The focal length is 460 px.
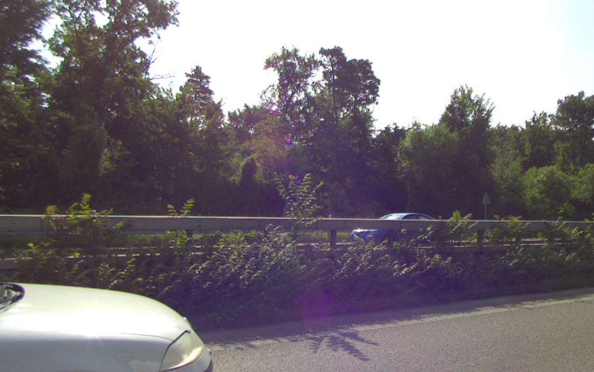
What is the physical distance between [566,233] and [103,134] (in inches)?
1081

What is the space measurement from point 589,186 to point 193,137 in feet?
159

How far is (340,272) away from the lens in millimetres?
7195

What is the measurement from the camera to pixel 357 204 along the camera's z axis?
137 ft

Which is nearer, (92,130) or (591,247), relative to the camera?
(591,247)

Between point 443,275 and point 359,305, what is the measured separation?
1947 mm

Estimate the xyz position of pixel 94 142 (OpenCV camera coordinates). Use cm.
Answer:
(-1295, -266, 3032)

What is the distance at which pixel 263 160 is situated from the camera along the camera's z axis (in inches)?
1621

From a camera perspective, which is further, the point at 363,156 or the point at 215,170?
the point at 363,156

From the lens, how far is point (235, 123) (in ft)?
185

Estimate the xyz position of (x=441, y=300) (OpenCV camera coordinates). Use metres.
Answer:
(2.46, 1.88, 7.77)

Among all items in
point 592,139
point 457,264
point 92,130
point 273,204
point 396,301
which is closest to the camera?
point 396,301

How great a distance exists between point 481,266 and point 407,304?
2.32 metres

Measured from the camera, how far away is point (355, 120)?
164 ft

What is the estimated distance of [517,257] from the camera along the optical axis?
9.44 m

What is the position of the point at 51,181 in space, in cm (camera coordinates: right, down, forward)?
(-1580, -27, 3031)

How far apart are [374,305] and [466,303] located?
1620 millimetres

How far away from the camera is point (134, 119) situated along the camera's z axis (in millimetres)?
37054

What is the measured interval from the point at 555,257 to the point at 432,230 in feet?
10.2

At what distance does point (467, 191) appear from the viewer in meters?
50.2

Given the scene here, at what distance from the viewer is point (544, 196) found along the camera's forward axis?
54.2 metres

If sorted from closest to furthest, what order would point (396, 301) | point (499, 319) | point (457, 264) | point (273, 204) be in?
point (499, 319) < point (396, 301) < point (457, 264) < point (273, 204)
